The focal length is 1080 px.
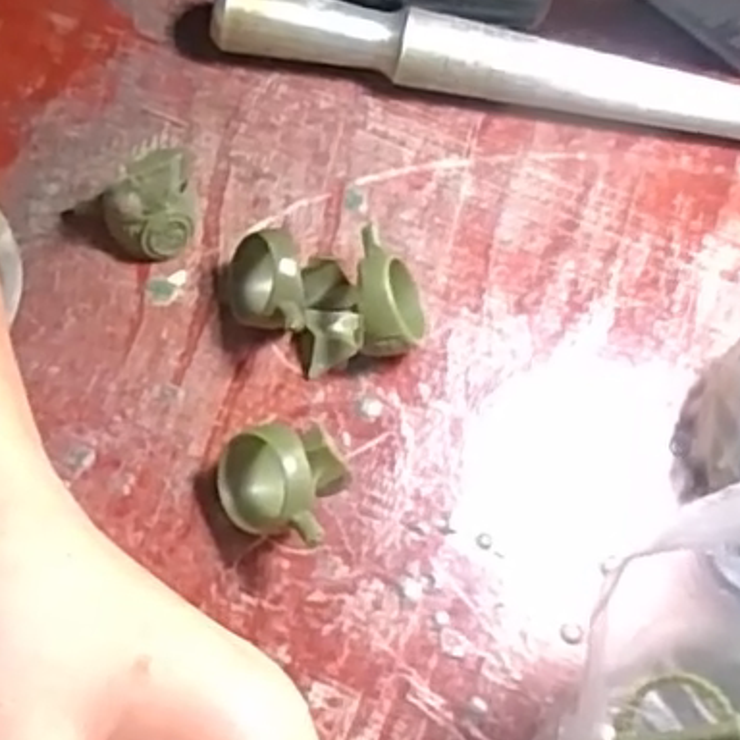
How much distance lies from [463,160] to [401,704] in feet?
0.535

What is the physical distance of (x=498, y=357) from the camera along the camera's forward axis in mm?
313

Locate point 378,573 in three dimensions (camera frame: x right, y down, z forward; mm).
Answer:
(2, 53, 285)

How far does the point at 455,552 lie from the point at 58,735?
0.128 metres

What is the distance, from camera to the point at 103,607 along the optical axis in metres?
0.203

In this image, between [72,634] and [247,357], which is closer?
[72,634]

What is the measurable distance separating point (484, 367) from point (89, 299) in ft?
0.376

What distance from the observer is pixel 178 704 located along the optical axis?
19.4 cm

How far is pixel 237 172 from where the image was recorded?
32.8cm

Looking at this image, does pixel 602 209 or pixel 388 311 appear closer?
pixel 388 311

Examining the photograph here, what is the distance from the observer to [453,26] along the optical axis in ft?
1.096

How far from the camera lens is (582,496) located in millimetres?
299

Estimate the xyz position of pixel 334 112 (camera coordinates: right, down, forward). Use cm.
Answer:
(-1.1, -8.2, 34.0)

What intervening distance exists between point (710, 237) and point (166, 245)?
0.543ft

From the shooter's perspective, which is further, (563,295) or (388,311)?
(563,295)

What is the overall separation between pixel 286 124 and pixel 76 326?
0.092 m

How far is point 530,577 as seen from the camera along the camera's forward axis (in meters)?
0.289

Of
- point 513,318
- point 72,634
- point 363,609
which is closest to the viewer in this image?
point 72,634

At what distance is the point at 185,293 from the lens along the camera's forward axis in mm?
311

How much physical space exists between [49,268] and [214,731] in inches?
6.37

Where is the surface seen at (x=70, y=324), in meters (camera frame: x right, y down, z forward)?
(-0.085, -0.013, 0.304)

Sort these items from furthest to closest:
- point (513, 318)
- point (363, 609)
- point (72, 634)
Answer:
point (513, 318), point (363, 609), point (72, 634)

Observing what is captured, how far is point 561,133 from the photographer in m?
0.345
